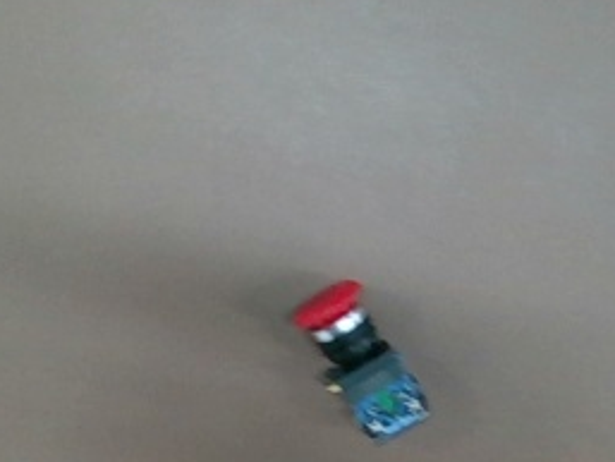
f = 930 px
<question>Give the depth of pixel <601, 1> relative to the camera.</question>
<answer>47.3 cm</answer>
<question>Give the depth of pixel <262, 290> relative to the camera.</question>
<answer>48.3 cm</answer>
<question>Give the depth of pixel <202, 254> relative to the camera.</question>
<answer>48.2 cm</answer>
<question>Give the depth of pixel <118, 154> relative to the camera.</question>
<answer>48.0 cm</answer>
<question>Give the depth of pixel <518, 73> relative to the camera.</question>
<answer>47.5 cm</answer>
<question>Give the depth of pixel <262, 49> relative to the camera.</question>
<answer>47.5 cm</answer>
